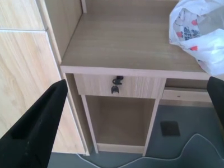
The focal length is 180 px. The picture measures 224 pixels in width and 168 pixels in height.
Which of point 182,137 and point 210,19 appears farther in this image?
point 182,137

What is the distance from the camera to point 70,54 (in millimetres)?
546

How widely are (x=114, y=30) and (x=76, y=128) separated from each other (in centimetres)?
40.0

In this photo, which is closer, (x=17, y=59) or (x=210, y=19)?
(x=17, y=59)

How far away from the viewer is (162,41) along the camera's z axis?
0.587 metres

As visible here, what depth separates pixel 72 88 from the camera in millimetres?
610

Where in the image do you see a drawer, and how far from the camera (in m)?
(119, 86), 0.566 m

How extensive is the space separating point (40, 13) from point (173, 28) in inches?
14.95

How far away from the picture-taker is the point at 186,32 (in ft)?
1.967

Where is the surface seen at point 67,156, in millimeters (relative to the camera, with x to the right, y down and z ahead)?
(-233, 385, 966)

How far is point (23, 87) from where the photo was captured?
0.585 meters

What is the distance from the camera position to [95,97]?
78.4 centimetres

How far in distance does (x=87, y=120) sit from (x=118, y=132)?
20.6 cm

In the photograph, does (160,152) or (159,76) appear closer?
(159,76)

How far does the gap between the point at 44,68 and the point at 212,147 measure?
94.0 centimetres

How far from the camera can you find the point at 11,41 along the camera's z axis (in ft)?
1.543

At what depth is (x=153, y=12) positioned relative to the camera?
70.2 cm

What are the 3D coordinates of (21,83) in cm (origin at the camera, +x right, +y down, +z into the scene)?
(-27.7, 0.0, 57.3)
